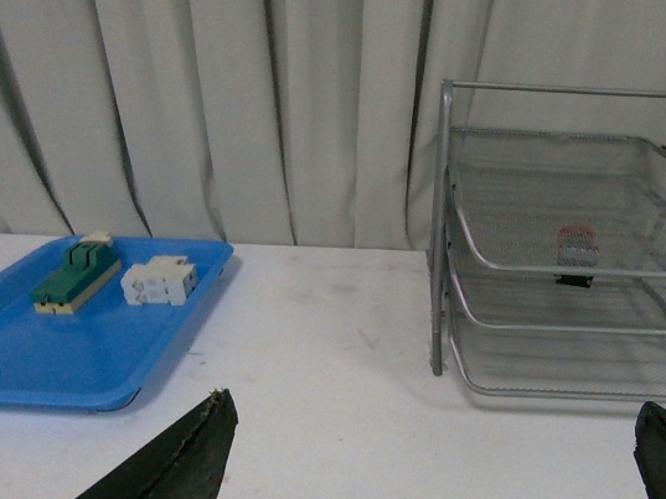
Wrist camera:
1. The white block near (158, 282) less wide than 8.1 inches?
yes
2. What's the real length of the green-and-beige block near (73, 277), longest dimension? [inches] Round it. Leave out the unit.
5
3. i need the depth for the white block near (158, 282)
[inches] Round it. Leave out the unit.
23
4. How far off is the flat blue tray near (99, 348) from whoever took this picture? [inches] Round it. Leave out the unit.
21
